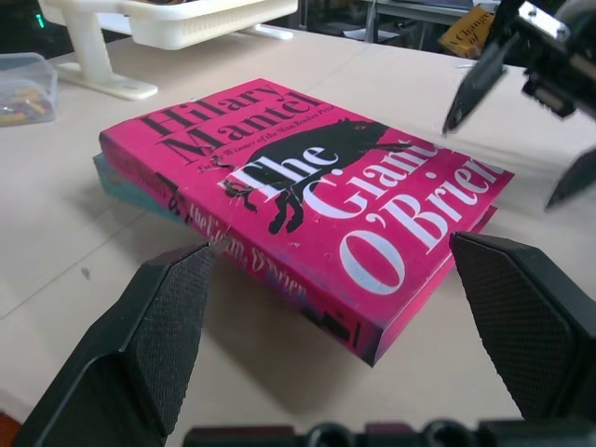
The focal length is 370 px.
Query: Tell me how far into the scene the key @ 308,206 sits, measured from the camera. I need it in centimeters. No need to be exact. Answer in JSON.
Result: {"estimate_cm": null}
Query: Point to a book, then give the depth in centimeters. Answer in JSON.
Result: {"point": [307, 178], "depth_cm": 22}
